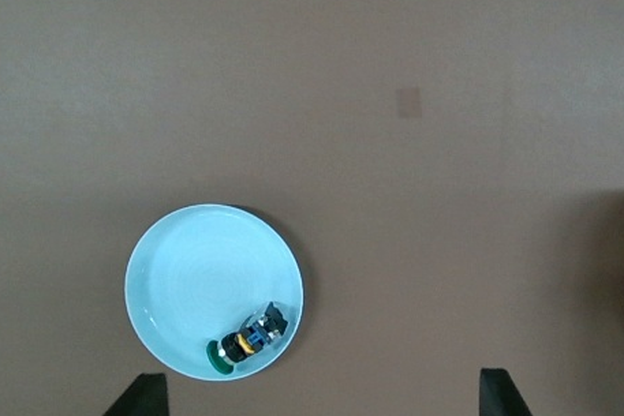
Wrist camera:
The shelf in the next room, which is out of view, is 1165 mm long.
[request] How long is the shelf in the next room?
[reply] 1165 mm
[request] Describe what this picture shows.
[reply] A light blue round dish with a small multicoloured toy-like object on it sits on a plain brownish-grey surface, with two dark gripper tips at the bottom edge.
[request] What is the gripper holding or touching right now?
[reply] The gripper isn't visibly holding or touching anything.
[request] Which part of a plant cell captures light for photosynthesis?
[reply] The chloroplast
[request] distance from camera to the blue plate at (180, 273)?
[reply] 55.2 cm
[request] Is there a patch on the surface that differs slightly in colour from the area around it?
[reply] Yes, there is a small, faintly reddish square patch.
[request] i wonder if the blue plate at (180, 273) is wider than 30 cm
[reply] No
